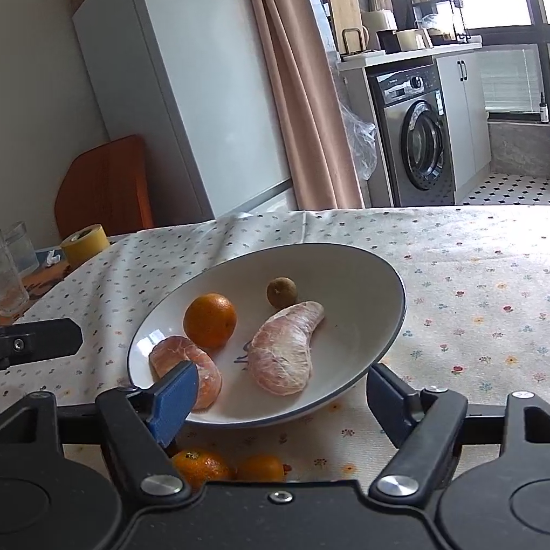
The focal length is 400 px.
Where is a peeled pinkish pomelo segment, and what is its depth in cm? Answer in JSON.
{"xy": [279, 353], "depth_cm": 26.8}
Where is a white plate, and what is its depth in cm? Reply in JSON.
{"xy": [359, 290], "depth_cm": 31.1}
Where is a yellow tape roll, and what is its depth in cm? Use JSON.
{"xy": [84, 244], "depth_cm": 59.8}
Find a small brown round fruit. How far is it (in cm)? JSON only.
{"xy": [282, 293], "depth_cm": 33.3}
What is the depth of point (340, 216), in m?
0.506
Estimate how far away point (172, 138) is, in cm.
106.3
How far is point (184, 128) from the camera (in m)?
1.015
